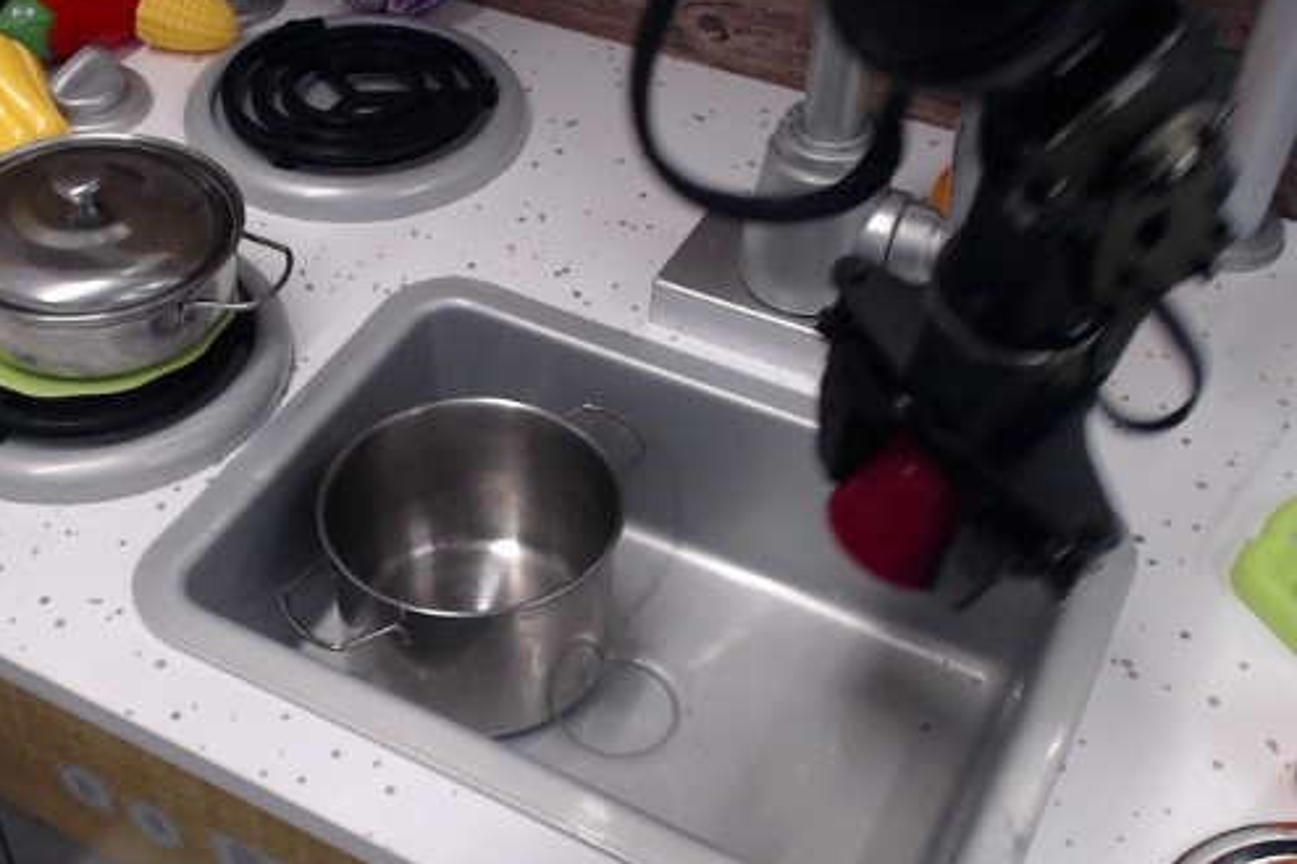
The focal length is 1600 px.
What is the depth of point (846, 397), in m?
0.43
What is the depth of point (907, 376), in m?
0.41
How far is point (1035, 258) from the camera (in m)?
0.34
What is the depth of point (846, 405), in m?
0.44
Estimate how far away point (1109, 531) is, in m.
0.39
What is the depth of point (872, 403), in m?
0.44
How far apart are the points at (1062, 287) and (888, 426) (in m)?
0.12
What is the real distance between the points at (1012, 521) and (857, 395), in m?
0.05
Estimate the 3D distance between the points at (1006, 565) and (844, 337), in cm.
7.5
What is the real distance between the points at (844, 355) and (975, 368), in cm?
5.4
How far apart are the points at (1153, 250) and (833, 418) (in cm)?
12.5
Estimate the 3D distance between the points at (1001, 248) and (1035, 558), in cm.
9.5
